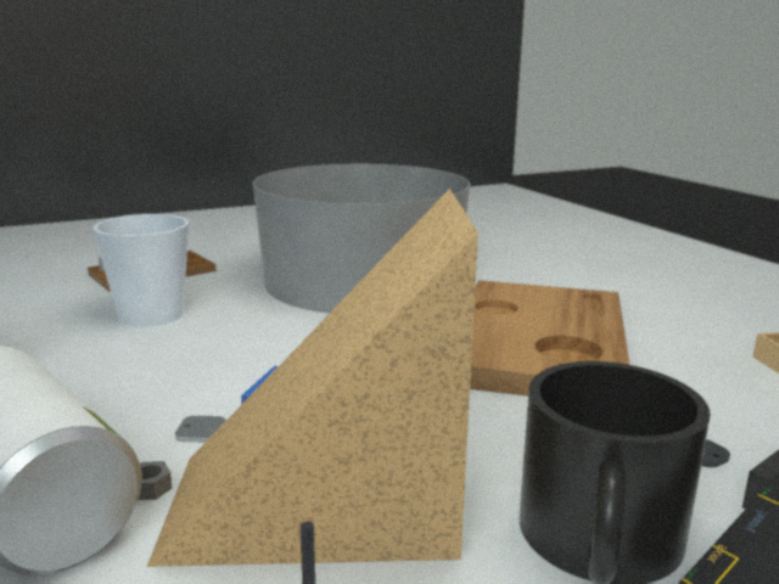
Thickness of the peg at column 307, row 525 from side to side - 0.4 centimeters
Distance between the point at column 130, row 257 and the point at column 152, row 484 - 23.9 centimeters
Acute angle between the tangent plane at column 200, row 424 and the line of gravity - 90 degrees
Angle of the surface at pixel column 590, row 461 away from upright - 0 degrees
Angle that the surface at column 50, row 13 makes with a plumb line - 0 degrees
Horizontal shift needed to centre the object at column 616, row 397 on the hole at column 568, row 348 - 17.6 centimeters
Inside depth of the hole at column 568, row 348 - 1.1 centimeters
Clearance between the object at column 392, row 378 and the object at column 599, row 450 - 3.1 centimeters
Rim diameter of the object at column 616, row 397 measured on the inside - 6.7 centimeters
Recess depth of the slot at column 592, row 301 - 0.4 centimeters
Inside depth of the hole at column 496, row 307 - 0.6 centimeters
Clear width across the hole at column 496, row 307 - 3.5 centimeters
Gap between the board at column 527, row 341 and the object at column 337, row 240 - 2.1 centimeters
